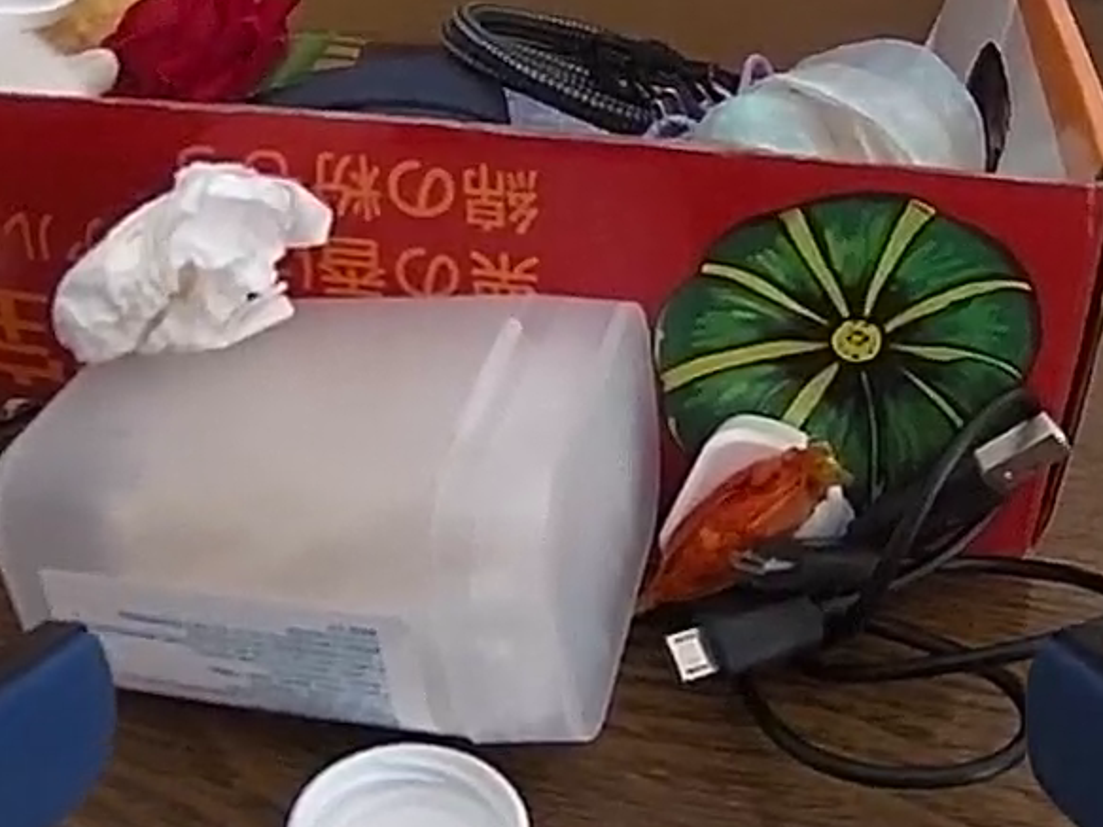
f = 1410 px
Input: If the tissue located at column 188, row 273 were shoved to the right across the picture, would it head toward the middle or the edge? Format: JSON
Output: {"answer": "the middle"}
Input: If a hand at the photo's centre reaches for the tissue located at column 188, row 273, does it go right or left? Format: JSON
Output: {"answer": "left"}
